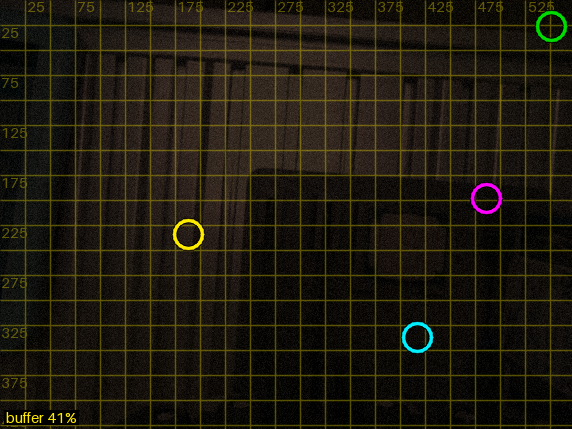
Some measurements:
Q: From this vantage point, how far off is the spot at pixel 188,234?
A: 0.300 m
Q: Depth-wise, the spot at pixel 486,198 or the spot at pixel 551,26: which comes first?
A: The spot at pixel 486,198
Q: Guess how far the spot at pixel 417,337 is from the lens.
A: 0.300 m
